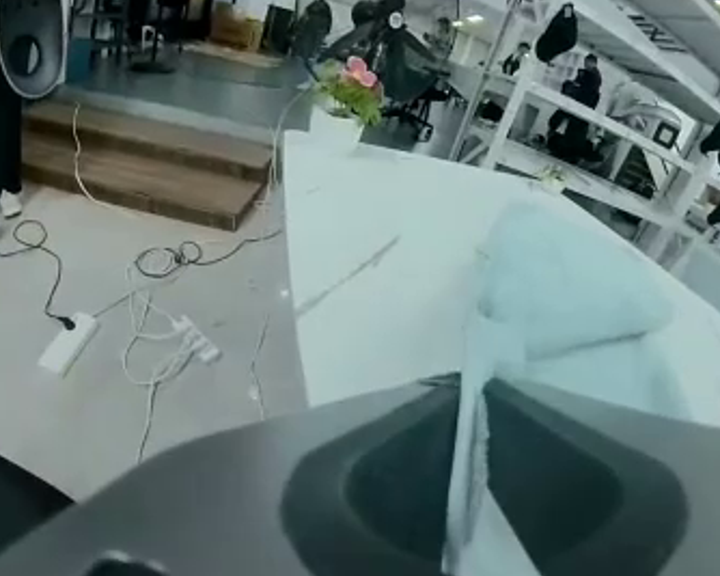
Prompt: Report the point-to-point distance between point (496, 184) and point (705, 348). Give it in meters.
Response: 0.516

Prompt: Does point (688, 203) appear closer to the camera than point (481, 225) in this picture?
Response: no

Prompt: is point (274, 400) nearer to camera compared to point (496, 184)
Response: no

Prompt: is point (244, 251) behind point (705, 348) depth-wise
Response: yes

